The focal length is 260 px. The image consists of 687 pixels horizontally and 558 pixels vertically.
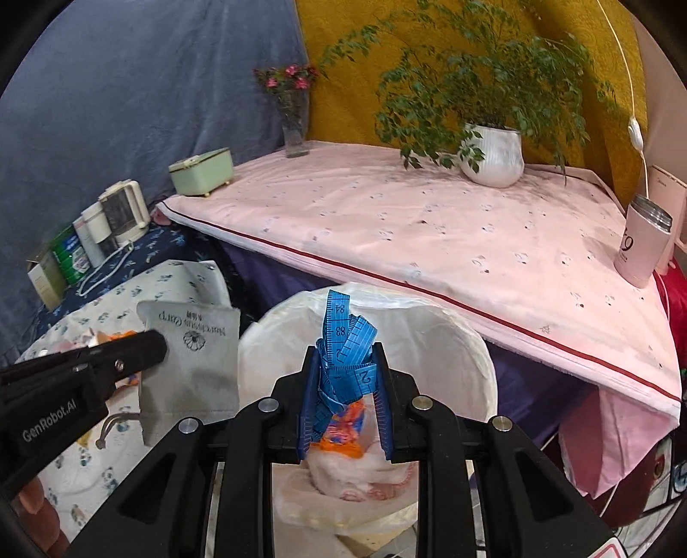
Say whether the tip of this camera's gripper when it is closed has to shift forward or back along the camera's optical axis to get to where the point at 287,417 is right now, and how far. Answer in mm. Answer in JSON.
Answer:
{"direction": "back", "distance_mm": 55}

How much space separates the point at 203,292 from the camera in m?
0.475

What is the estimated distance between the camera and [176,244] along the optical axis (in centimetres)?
62.9

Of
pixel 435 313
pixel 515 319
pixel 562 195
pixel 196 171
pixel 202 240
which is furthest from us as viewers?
pixel 202 240

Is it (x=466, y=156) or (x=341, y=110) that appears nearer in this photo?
(x=466, y=156)

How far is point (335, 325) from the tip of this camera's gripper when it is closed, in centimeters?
2.6

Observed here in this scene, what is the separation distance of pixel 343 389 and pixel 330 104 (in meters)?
1.099

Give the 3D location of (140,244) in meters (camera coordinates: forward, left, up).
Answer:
(0.668, 0.664, 0.140)

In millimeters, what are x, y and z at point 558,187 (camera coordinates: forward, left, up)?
(491, -554, 263)

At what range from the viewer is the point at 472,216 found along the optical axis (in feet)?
1.255

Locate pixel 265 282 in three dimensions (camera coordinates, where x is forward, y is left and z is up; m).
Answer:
(0.769, 0.238, 0.016)

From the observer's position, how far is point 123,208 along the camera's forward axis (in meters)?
0.627

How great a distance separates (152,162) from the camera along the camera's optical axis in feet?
2.344

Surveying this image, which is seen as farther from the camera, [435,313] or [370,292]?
[370,292]

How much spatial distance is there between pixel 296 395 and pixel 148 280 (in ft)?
1.707

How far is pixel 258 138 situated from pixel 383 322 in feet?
3.523

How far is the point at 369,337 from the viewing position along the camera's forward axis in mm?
114

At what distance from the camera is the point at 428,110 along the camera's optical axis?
16.62 inches

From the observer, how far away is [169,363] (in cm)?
12.4

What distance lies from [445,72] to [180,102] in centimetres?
90.2

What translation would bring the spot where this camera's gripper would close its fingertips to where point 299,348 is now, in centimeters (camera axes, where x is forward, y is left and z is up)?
(18.3, 5.6, -3.6)

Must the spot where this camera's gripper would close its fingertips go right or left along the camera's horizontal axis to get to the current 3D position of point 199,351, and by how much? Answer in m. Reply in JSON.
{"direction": "left", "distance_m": 0.089}

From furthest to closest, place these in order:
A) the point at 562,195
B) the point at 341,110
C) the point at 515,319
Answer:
the point at 341,110 > the point at 562,195 > the point at 515,319

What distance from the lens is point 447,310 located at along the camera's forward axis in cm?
25.1

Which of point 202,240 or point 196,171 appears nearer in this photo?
point 196,171

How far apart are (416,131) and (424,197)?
0.490 ft

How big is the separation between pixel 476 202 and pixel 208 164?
697 mm
